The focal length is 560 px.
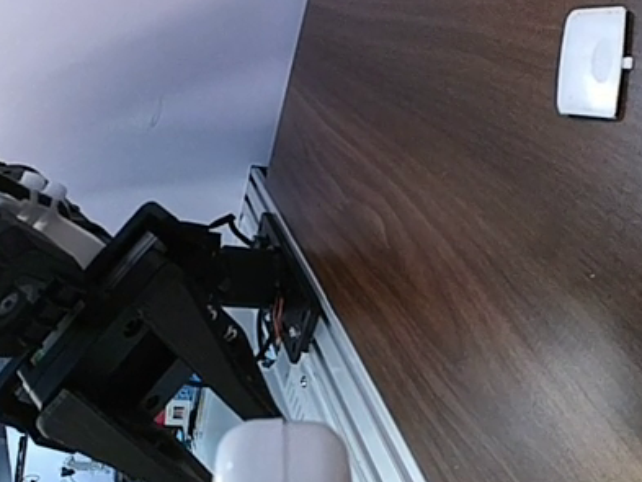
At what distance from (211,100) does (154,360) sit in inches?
19.82

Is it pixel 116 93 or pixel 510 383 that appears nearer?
pixel 510 383

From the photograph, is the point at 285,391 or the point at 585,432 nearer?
the point at 585,432

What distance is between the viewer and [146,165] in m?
0.678

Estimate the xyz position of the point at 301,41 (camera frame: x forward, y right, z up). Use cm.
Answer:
(60.0, -1.9, 22.5)

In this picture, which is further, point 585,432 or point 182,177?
point 182,177

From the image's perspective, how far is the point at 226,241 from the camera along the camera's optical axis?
2.524ft

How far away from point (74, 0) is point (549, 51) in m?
0.526

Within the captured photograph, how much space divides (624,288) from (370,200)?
23.9 cm

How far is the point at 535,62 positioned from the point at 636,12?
66mm

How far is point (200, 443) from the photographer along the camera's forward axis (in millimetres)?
901

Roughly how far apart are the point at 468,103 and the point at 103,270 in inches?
8.85

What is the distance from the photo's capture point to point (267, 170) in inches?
26.76

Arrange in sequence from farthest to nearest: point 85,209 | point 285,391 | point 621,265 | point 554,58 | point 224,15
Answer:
point 85,209, point 224,15, point 285,391, point 554,58, point 621,265

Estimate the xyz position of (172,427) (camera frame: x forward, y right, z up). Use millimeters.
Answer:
(1003, -284, -360)

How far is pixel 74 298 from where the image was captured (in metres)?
0.175

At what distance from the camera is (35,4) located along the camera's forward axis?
53.6 cm

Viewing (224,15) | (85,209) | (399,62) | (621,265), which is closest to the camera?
(621,265)

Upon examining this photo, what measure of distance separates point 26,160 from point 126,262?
21.60 inches

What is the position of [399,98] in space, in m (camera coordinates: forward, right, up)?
(0.384, 0.056, 0.101)

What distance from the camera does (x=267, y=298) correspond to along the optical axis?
0.551m

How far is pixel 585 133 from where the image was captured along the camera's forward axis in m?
0.224

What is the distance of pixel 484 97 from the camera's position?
0.294 metres
